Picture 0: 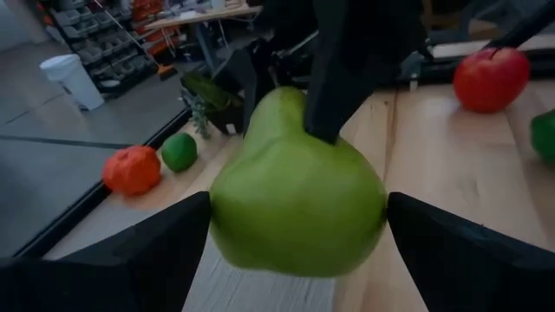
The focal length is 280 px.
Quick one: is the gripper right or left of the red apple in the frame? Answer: Left
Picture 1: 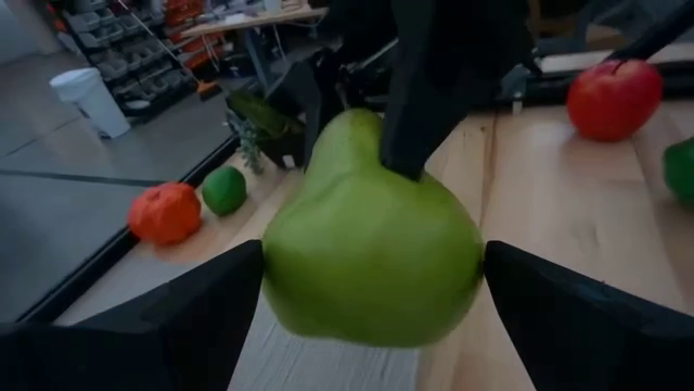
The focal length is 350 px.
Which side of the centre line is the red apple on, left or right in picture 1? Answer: Right
